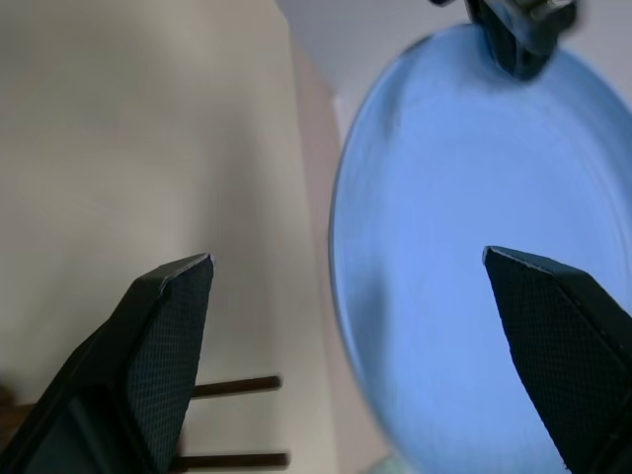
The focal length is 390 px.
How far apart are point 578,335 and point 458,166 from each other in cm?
11.0

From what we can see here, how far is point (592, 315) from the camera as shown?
0.07 metres

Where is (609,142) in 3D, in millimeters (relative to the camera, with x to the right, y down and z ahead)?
(156, -49, 201)

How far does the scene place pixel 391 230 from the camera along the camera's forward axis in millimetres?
141

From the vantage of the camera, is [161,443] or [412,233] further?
[412,233]

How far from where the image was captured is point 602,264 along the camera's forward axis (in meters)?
0.18

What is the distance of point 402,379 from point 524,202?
0.345ft

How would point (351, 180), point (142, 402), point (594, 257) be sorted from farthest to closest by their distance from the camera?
1. point (594, 257)
2. point (351, 180)
3. point (142, 402)

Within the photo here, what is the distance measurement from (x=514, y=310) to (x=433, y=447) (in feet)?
0.21

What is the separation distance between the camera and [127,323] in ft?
0.21

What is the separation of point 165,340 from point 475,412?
0.381 ft

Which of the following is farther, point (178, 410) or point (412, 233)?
point (412, 233)

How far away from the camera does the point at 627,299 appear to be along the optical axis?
0.620 ft

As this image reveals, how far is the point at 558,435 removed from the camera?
73 millimetres

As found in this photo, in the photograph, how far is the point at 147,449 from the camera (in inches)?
2.51

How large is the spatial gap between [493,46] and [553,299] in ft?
0.47

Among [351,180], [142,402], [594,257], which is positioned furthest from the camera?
[594,257]

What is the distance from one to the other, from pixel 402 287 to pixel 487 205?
63 mm

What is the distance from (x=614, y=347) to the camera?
0.06 meters

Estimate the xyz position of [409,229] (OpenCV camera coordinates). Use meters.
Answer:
(0.037, -0.002, 0.146)

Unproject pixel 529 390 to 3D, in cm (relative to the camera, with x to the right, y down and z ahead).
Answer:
(4.8, 3.4, 8.4)

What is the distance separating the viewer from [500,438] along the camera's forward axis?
0.14m

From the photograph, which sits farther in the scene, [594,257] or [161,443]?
[594,257]
